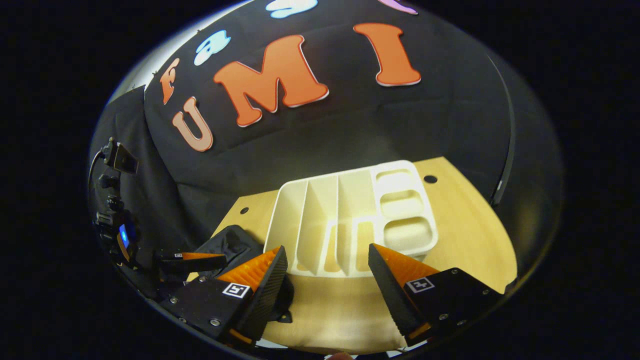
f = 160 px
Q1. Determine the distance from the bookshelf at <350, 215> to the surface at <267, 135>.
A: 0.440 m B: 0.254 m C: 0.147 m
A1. A: 0.440 m

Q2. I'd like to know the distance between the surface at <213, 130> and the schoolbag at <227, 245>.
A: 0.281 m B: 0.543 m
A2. B: 0.543 m

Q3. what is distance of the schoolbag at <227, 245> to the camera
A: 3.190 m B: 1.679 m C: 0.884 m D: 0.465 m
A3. D: 0.465 m

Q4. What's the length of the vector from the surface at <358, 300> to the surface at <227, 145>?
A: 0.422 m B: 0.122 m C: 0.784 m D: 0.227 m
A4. C: 0.784 m

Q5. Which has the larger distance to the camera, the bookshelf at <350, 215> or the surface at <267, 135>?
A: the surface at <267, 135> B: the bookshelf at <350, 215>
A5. A: the surface at <267, 135>

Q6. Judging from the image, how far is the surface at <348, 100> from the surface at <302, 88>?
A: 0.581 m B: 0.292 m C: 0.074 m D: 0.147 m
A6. D: 0.147 m

